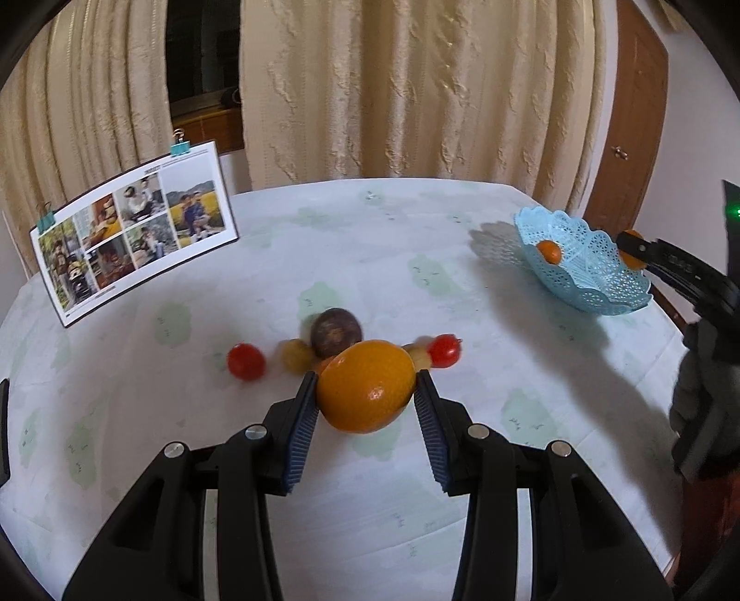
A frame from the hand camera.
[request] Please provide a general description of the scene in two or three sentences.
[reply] A black gripper holds an orange fruit above a table covered with a pale, patterned cloth, on which several small round items rest. A board displaying photographs stands on the left, and a light blue basket is on the right near another gripper. Cream curtains and a wooden door are visible in the background.
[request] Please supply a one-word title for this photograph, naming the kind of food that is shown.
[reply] Fruit
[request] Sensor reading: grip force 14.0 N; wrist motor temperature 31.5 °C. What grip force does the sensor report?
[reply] 14.0 N
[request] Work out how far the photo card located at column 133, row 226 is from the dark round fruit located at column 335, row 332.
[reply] 0.294 meters
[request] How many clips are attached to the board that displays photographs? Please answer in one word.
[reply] Two
